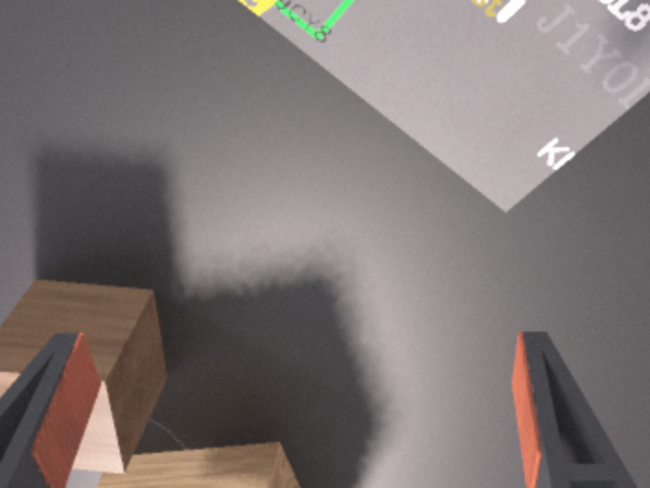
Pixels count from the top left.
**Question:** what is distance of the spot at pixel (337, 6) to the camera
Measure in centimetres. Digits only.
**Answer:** 14.2

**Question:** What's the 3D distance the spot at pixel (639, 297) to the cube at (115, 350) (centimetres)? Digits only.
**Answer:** 12.6

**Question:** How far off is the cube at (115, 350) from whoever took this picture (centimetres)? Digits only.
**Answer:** 19.4

